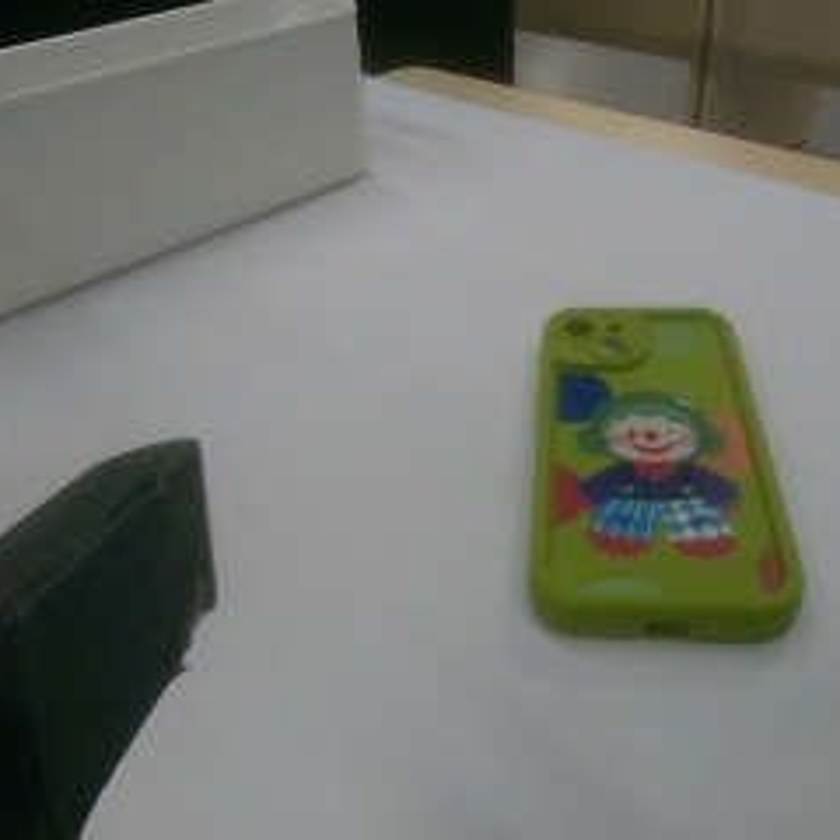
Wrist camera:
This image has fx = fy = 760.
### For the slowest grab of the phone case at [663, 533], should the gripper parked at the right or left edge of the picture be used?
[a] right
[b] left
b

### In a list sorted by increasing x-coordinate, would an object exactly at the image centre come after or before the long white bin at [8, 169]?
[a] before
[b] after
b

